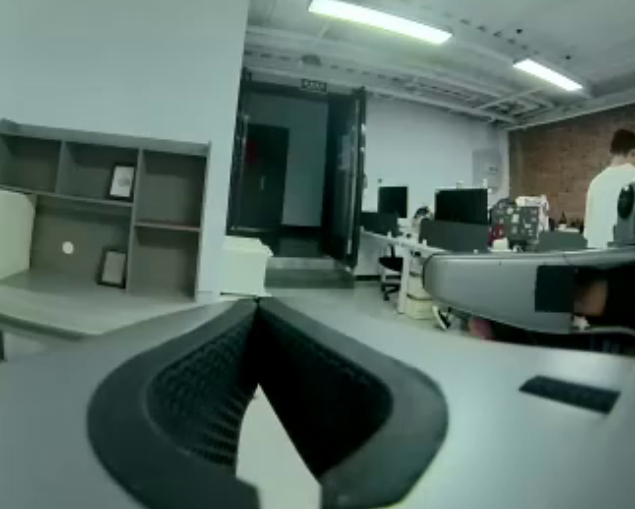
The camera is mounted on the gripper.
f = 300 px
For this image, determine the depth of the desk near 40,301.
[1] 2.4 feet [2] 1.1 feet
1
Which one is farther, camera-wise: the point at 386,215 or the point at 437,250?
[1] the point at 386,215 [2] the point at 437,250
1
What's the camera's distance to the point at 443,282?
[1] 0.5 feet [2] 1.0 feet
1
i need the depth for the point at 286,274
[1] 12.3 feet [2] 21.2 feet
1
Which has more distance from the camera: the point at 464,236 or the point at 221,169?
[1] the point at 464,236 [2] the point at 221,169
1
